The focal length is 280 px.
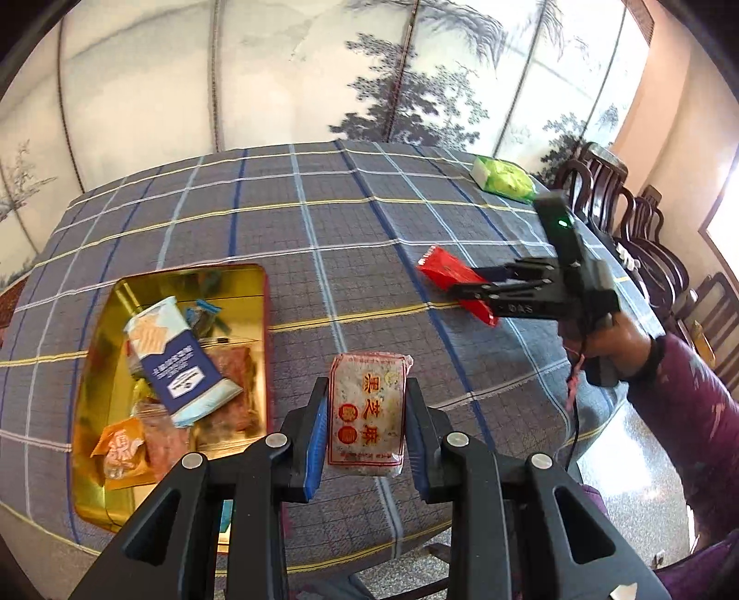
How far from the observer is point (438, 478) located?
64 millimetres

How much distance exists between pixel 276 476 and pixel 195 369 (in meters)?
0.161

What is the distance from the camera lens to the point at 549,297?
0.207 metres

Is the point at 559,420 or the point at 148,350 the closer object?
the point at 148,350

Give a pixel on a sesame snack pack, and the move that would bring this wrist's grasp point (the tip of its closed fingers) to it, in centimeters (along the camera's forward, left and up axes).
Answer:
(367,413), offset (-2.4, 0.0, -0.4)

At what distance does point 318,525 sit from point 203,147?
0.856 m

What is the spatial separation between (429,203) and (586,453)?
17.81 inches

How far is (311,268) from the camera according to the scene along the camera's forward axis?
320 mm

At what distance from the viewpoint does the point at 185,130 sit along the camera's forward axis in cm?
52.6

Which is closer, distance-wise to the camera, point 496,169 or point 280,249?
point 280,249

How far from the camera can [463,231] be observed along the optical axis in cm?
41.8

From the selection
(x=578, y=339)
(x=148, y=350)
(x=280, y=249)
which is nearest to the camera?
(x=148, y=350)

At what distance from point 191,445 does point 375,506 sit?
14.6cm

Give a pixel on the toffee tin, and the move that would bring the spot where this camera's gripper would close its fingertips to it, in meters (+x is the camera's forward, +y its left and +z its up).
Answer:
[263,300], offset (0.092, 0.085, 0.046)

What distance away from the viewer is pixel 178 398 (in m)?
0.166

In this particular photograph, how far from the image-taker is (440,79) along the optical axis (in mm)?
607

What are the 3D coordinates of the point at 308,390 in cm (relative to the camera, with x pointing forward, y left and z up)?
(23.3, 5.1, -6.5)

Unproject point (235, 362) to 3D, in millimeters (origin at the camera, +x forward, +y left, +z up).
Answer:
(213, 109, -40)

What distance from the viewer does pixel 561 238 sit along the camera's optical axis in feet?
0.613
